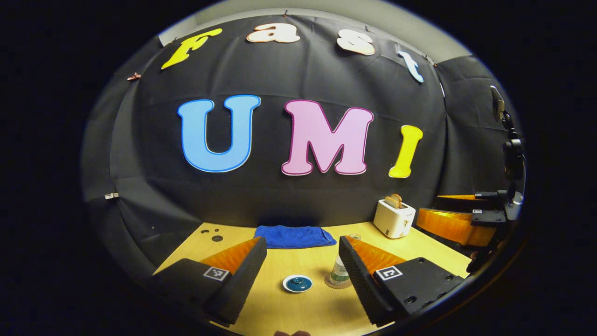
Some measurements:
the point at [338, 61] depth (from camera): 43.2cm
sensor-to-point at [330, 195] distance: 60.0cm
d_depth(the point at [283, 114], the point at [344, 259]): 36.8cm
